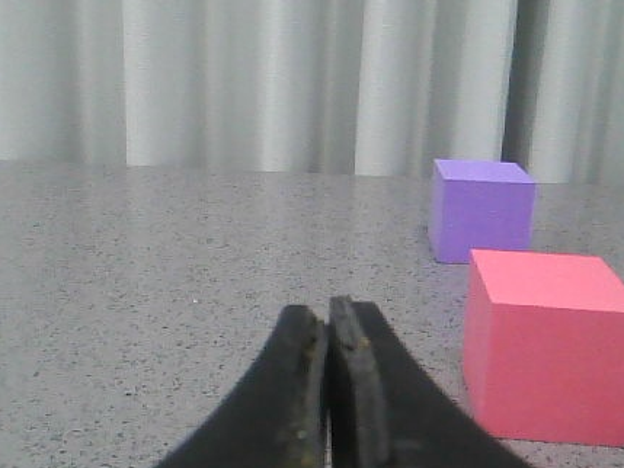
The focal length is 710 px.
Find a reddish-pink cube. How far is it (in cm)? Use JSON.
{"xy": [554, 323], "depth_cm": 28.3}
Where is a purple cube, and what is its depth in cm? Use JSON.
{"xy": [480, 198], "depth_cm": 47.7}
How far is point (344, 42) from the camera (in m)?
0.725
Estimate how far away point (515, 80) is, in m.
0.724
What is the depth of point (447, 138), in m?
0.734
